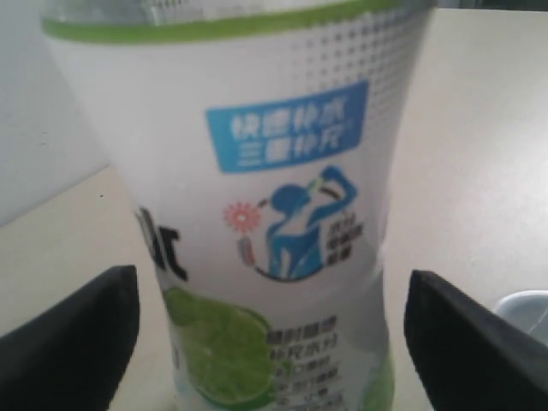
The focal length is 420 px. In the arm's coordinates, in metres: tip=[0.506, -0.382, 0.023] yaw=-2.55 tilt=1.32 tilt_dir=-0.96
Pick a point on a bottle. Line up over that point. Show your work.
Bottle: at (244, 116)
Spot straight below the gripper: (289, 407)
Error right in the picture ≈ 0.000 m
Error up in the picture ≈ -0.024 m, ignoring height (the point only appears above the landing spot because of the viewpoint)
Picture right, in the arm's axes = (cos(yaw), sin(yaw)) = (cos(-2.55), sin(-2.55)) = (-0.830, -0.558)
Picture up, in the arm's axes = (-sin(yaw), cos(yaw)) = (0.558, -0.830)
Move = error right × picture right + error up × picture up = 0.000 × (-0.830, -0.558) + (-0.024) × (0.558, -0.830) = (-0.013, 0.020) m
New position = tip + move = (0.506, -0.382) + (-0.013, 0.020) = (0.493, -0.362) m
Distance to move = √((-0.013)² + 0.020²) = 0.024 m
Lined up already (within 0.02 m)? 0.024 ≥ 0.02, so no
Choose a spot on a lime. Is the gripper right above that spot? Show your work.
Lime: at (223, 336)
Spot straight below the gripper: (289, 407)
Error right in the picture ≈ -0.011 m
Error up in the picture ≈ -0.024 m, ignoring height (the point only appears above the landing spot because of the viewpoint)
Picture right, in the arm's axes = (cos(yaw), sin(yaw)) = (cos(-2.55), sin(-2.55)) = (-0.830, -0.558)
Picture up, in the arm's axes = (-sin(yaw), cos(yaw)) = (0.558, -0.830)
Move = error right × picture right + error up × picture up = -0.011 × (-0.830, -0.558) + (-0.024) × (0.558, -0.830) = (-0.004, 0.026) m
New position = tip + move = (0.506, -0.382) + (-0.004, 0.026) = (0.502, -0.356) m
Distance to move = √((-0.004)² + 0.026²) = 0.026 m
Lined up (within 0.02 m)? 0.026 ≥ 0.02, so no
